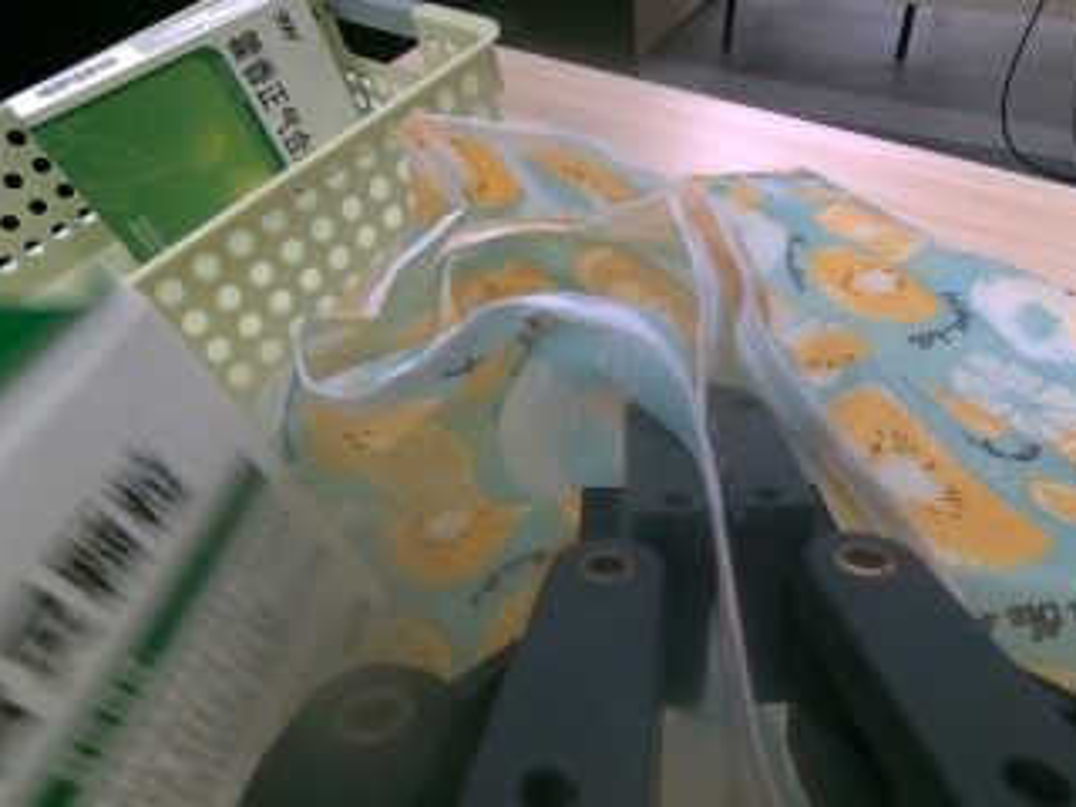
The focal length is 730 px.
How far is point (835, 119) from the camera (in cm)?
147.9
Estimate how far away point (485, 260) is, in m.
0.18
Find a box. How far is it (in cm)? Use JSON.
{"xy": [193, 109], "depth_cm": 35.0}
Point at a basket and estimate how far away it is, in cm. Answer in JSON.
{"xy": [15, 243], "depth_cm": 37.2}
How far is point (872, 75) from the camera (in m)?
1.55
